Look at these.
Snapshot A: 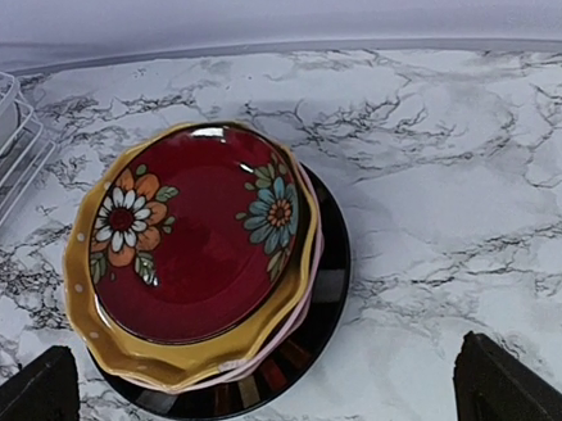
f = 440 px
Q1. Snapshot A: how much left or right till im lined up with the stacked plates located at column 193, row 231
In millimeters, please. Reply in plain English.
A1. The left/right gap between the gripper fingers and the stacked plates located at column 193, row 231 measures 47 mm left.

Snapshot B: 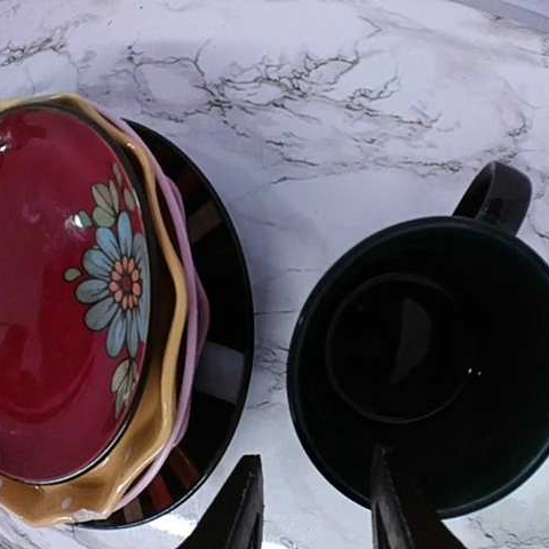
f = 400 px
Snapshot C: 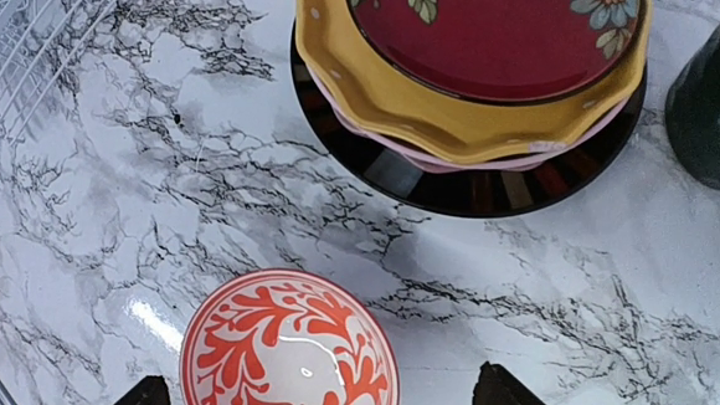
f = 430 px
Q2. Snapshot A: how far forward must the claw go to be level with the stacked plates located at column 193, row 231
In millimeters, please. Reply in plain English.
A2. The remaining forward travel before the fingers are even with the stacked plates located at column 193, row 231 is 178 mm.

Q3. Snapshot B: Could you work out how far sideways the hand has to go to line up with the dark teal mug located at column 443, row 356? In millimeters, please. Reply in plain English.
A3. The left-right offset of the dark teal mug located at column 443, row 356 with respect to the end effector is 63 mm right.

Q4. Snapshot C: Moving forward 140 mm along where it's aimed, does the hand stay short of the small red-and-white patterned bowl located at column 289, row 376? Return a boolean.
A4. false

